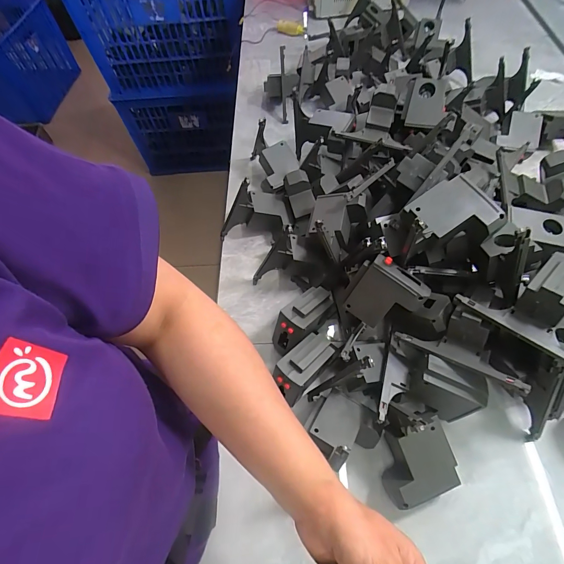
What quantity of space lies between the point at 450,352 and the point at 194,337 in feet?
0.956

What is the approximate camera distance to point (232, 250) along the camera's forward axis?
0.589 meters

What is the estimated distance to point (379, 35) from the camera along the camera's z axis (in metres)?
0.778

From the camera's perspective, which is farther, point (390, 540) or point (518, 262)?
point (518, 262)

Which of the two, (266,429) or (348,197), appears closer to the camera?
(266,429)

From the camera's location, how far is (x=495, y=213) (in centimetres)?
36.0

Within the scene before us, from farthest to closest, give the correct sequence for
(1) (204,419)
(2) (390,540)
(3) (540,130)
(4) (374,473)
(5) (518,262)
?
(3) (540,130) > (4) (374,473) > (5) (518,262) > (1) (204,419) > (2) (390,540)

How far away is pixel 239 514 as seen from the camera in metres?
0.392

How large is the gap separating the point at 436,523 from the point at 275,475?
0.816 feet

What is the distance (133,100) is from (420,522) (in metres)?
1.888

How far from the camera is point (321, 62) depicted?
0.712m

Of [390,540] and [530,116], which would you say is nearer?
[390,540]

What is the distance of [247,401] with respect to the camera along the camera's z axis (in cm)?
25.7

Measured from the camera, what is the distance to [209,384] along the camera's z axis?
0.257m

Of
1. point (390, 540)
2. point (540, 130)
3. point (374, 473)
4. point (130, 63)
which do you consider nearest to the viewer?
point (390, 540)

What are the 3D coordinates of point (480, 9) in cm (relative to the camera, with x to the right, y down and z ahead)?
(48.9, -67.1, 82.1)

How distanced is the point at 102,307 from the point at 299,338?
0.925ft

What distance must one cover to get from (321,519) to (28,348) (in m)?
0.221

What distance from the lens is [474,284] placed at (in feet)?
1.350

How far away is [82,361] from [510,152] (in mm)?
734

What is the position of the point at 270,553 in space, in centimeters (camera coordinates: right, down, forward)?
(-1.3, 30.1, 37.0)

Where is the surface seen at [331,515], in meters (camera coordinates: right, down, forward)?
(0.036, 0.167, 0.238)

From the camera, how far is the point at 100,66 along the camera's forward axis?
1.548 m
